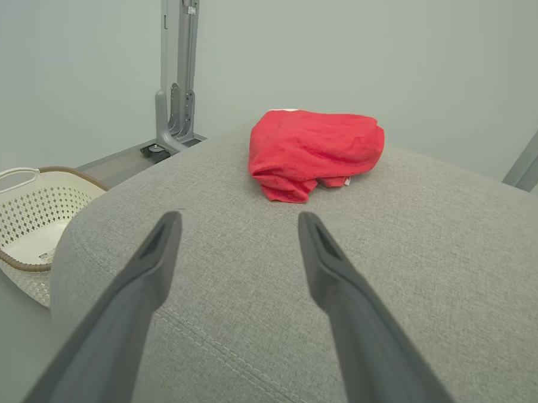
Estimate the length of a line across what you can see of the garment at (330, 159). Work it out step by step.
Physical size ~ 15.8 cm
Opposite edges: (249, 152), (376, 163)
Apparent size = sqrt((376 - 249)**2 + (163 - 152)**2) = 127 px
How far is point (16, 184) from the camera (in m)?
0.637
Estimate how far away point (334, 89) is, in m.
0.807
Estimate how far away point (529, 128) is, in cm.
62.6
